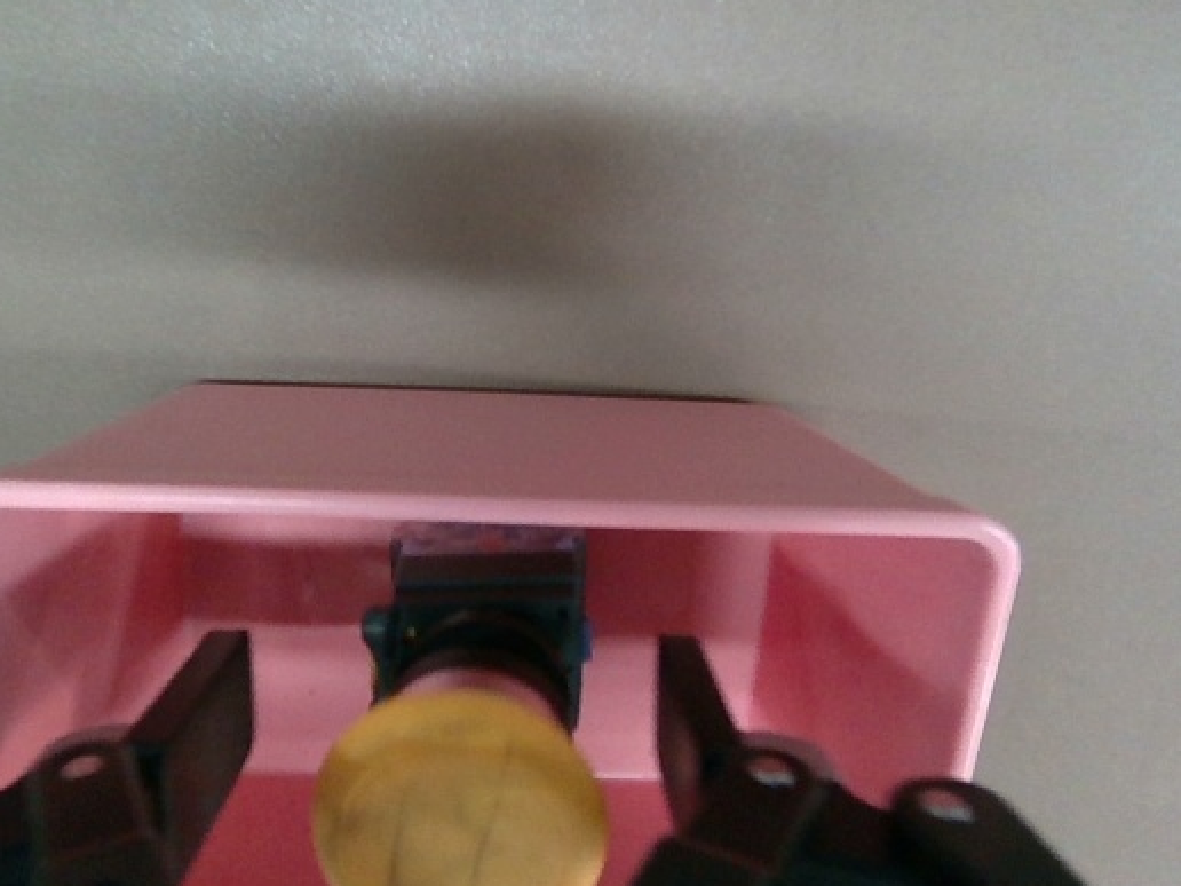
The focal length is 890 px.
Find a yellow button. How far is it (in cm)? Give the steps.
Location: (454, 793)
Opposite edges: (316, 793), (598, 793)
Size in pixels = 598 - 316 = 282 px
Physical size ≈ 3.6 cm
Depth = focal length · physical size / size in pixels = 890 · 3.6 / 282 = 11.4 cm
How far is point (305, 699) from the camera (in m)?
0.200
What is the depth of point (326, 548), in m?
0.192
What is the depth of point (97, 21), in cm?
16.7
